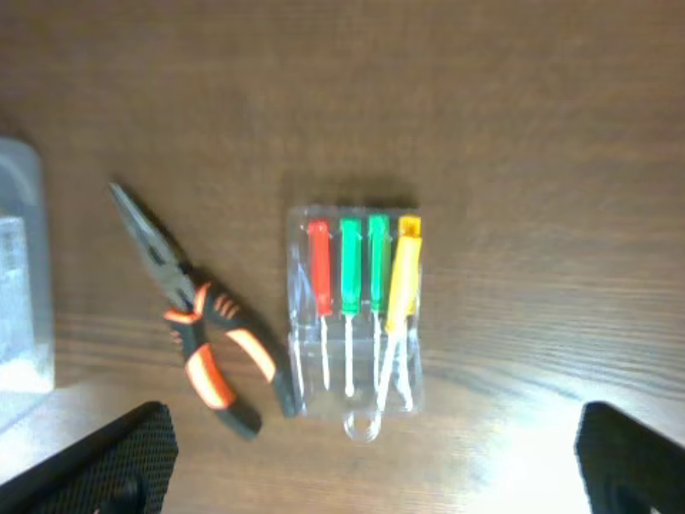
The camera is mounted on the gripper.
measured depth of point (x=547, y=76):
228 millimeters
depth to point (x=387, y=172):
251 millimeters
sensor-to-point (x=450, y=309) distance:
260 millimeters
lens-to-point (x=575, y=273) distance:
244 millimeters
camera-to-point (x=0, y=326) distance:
259 millimeters
